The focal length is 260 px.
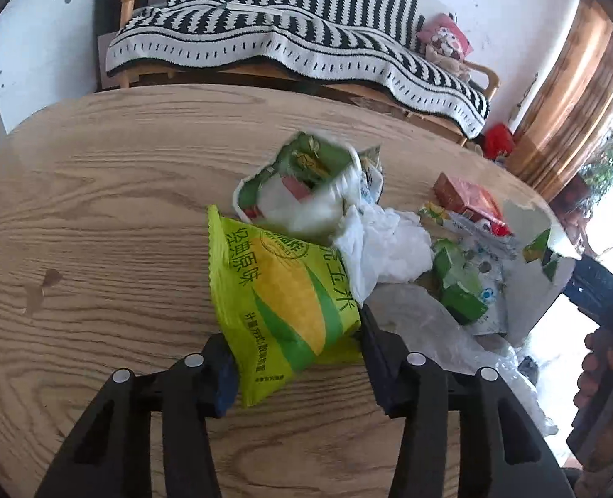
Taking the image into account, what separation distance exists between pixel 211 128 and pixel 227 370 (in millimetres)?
216

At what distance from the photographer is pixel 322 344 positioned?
87 mm

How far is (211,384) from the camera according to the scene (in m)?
0.07

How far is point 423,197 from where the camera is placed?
236mm

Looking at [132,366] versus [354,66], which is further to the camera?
[354,66]

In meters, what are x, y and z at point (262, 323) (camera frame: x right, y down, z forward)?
(-0.015, 0.026, 0.084)

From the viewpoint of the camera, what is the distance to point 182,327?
4.64 inches

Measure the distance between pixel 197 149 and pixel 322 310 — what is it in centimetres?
17.7

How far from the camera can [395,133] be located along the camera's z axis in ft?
0.99

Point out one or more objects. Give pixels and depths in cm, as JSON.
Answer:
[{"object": "oval wooden counter", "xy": [94, 195], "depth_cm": 14.1}]

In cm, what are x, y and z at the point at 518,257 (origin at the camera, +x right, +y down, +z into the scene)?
(17.5, 0.7, 15.6)

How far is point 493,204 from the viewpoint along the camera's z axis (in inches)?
9.29

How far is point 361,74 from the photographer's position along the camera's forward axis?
754 mm

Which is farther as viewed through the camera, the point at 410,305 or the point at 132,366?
the point at 410,305

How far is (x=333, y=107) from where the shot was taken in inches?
11.58

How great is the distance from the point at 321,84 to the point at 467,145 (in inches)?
59.51

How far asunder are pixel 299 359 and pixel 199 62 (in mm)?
946
